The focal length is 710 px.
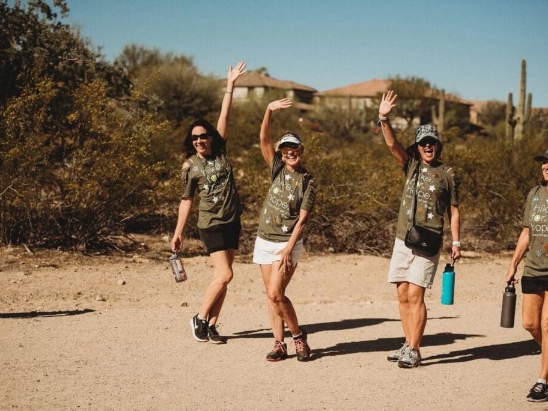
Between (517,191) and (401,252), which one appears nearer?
(401,252)

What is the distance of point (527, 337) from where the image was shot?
754 cm

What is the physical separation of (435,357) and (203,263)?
5.32 m

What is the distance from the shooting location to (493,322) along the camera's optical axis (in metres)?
8.29

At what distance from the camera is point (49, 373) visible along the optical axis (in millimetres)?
5778

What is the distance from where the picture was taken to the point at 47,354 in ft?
20.7

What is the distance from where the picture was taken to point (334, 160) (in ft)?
42.3

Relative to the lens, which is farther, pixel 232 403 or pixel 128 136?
pixel 128 136

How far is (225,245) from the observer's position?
6842mm

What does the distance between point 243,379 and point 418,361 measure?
1592mm

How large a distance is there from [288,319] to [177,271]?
126 cm

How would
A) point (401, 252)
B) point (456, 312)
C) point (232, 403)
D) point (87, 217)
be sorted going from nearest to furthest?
point (232, 403) < point (401, 252) < point (456, 312) < point (87, 217)

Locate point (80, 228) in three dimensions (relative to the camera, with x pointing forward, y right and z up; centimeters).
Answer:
(1150, -312, -37)

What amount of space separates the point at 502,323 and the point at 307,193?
6.60 feet

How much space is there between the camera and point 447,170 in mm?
6249

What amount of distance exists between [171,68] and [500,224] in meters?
26.0

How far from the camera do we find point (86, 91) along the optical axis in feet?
37.8

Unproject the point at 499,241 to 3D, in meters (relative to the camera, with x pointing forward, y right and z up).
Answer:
(13.63, 4.35, -0.70)

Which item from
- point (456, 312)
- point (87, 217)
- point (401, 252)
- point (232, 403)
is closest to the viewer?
point (232, 403)

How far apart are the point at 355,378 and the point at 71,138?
736 cm

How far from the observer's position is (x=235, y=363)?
6324 millimetres

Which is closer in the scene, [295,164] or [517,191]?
[295,164]

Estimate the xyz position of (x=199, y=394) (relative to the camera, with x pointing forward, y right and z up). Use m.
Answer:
(5.42, -0.57, -1.44)
